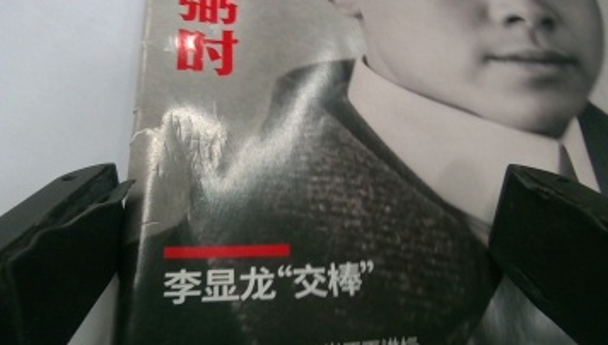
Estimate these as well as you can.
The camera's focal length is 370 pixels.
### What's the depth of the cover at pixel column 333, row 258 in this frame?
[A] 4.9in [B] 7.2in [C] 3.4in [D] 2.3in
[C]

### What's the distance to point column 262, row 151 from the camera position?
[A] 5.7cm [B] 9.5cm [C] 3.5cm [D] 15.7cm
[B]

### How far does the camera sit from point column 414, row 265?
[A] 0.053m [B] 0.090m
[B]

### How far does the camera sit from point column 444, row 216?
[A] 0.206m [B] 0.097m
[B]

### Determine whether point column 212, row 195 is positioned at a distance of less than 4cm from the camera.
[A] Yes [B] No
[B]

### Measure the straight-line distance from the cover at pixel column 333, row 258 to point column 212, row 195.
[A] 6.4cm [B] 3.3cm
[B]

